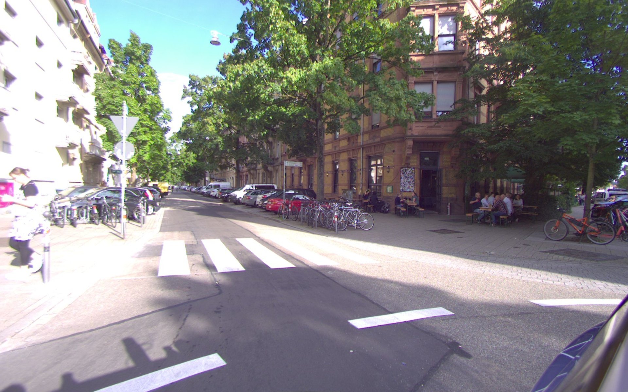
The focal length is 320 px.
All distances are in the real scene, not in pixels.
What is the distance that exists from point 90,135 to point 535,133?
3744 centimetres

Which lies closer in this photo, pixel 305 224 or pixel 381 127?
pixel 305 224

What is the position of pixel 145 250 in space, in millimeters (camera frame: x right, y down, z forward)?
(-3879, 1315, 7645)

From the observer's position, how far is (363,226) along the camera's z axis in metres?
13.3

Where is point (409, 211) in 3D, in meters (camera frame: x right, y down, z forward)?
(5.96, 1.11, 19.32)

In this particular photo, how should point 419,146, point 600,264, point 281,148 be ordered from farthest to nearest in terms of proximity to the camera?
point 281,148, point 419,146, point 600,264

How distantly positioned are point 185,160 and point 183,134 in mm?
35905

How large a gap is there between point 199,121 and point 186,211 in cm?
1728

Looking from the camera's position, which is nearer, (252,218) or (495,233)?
(495,233)

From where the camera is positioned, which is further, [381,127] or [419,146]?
[381,127]

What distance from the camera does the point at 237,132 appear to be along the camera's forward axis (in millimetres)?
34239

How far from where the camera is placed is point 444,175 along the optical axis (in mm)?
19082

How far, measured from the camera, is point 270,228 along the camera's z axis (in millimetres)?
12440

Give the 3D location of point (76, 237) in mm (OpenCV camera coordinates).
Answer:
(-6540, 1225, 9098)

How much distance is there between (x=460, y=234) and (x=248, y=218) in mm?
9981

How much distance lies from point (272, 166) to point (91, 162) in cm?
1960

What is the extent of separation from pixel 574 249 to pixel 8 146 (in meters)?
23.6

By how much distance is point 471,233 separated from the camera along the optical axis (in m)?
11.2

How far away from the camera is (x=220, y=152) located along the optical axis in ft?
119

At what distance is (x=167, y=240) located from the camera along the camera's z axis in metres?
9.20

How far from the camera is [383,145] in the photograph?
2085cm

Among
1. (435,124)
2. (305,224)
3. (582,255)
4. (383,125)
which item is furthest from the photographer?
(383,125)

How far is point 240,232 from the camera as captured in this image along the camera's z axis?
11.0 m
